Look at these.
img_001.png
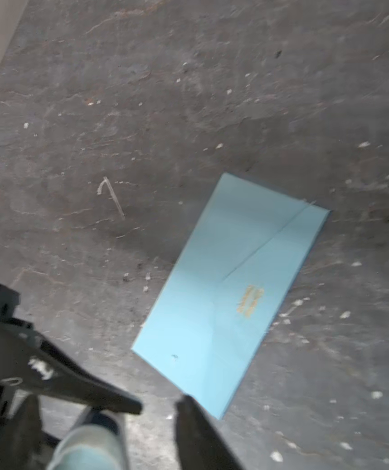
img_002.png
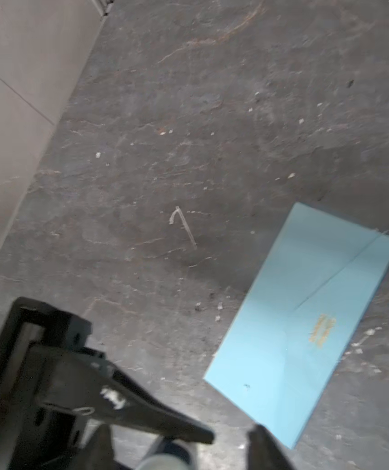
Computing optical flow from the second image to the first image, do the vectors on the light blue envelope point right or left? Left
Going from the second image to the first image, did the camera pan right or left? Right
